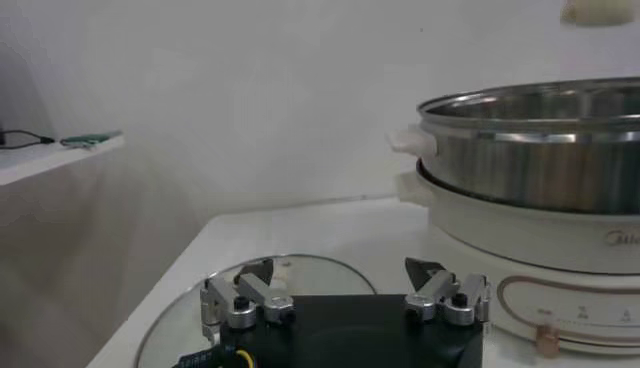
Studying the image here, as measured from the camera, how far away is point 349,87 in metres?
0.645

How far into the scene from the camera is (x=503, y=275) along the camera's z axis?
11.78 inches

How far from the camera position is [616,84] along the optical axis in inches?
16.05

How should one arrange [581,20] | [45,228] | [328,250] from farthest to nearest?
1. [45,228]
2. [581,20]
3. [328,250]

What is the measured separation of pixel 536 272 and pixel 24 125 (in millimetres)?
959

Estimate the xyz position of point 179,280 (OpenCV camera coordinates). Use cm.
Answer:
(-22.4, 14.6, 51.1)

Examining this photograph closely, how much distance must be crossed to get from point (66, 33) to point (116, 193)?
336 mm

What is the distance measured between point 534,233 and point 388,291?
20.4cm

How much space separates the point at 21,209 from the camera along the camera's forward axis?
771 millimetres

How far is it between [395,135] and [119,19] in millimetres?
607

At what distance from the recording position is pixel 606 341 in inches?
10.85

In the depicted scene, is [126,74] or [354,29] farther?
[126,74]

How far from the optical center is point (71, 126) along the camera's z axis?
70.2cm

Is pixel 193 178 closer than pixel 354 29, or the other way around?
pixel 354 29

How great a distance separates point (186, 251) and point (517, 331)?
1.712ft

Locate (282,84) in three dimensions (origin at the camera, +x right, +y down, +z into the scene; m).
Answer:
(-0.081, -0.203, 0.650)

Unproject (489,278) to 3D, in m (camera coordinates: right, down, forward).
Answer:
(0.158, 0.087, 0.311)

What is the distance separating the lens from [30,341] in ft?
2.971

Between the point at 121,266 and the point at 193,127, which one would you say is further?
the point at 121,266

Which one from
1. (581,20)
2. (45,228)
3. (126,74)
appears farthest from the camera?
(45,228)

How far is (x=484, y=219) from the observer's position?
296 mm

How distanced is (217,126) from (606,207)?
25.00 inches

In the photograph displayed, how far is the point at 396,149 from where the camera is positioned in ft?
1.121
